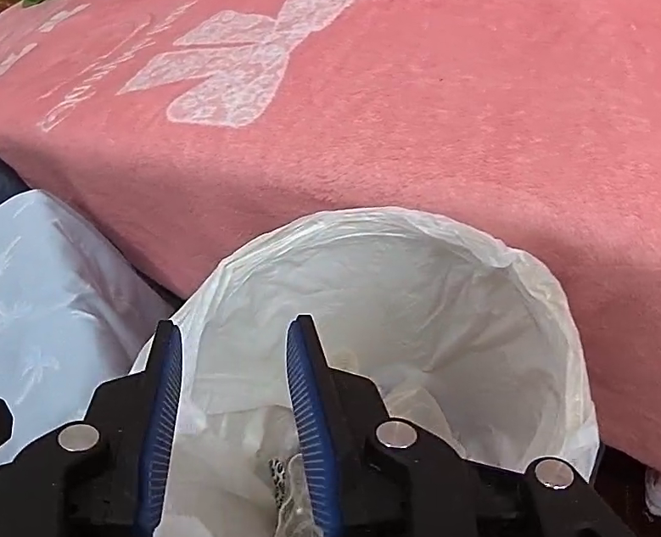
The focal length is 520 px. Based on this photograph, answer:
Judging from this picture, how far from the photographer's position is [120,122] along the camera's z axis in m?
0.468

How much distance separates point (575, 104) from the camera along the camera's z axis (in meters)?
0.322

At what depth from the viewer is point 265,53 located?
48.3 centimetres

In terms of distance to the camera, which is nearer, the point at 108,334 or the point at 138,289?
the point at 108,334

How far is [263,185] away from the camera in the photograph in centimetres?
38.0

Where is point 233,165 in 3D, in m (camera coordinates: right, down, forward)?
(-0.073, -0.078, 0.391)

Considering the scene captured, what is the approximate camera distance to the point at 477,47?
394mm

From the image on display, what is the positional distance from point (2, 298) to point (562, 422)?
1.478ft

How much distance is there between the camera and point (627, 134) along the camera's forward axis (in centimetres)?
29.3

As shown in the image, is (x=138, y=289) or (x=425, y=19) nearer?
(x=425, y=19)

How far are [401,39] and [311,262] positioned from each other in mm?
223

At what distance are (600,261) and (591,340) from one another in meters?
0.064

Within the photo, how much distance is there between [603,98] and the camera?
12.50 inches

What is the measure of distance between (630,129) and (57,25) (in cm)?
92.5

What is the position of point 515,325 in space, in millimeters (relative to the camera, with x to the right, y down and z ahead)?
(116, 37, 315)

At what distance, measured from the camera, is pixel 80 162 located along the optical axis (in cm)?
50.9

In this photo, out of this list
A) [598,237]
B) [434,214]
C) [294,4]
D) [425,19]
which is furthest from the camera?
[294,4]

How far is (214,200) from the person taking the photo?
422 millimetres

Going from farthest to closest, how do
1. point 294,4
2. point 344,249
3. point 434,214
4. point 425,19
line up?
point 294,4 > point 425,19 > point 344,249 > point 434,214

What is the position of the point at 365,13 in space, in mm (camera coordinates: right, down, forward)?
(42, -251, 481)

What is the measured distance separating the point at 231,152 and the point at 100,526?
1.164 ft

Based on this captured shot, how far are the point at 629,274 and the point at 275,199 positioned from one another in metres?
0.249

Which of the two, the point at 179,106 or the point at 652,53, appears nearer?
the point at 652,53
